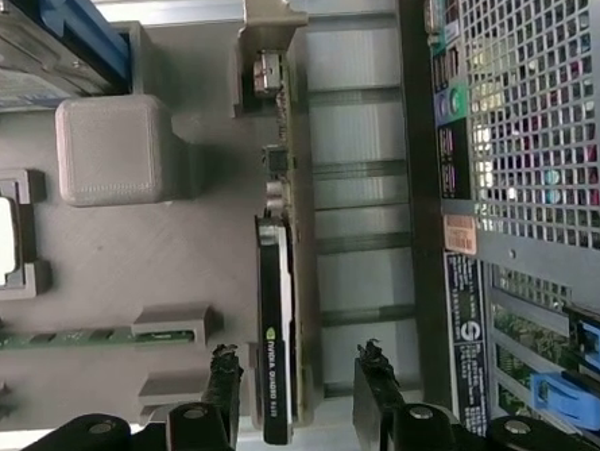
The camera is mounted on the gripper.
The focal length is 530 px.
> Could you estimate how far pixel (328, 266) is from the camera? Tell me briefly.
Relative to the camera, pixel (328, 266) sits at a depth of 292 millimetres.
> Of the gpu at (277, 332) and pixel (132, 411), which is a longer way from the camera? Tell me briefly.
As for the gpu at (277, 332) and pixel (132, 411), the farther away is pixel (132, 411).
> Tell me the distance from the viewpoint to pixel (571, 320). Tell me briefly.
Measured from the camera, pixel (571, 320) is 167 millimetres away.
